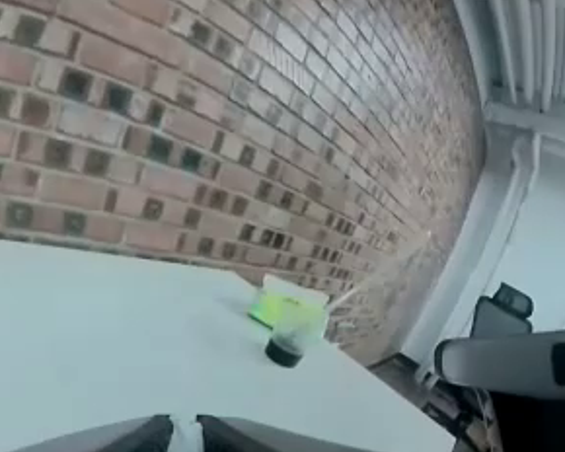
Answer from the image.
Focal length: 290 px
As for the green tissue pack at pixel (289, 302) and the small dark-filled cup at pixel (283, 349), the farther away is the green tissue pack.
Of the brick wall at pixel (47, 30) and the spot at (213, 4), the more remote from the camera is the spot at (213, 4).
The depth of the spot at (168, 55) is 47.4 cm.
